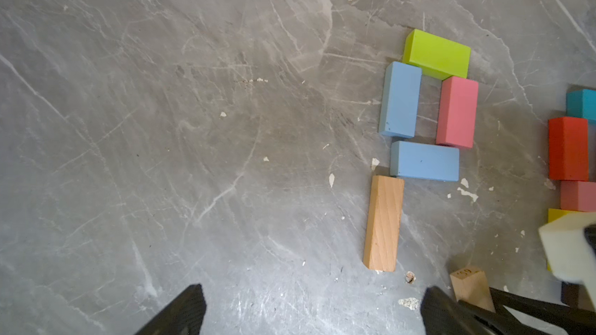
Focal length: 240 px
1. What's the overall length of the blue block in cm?
6.3 cm.
2. Please report the distance between the lens and the marbled tabletop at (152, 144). [cm]
19.0 cm.
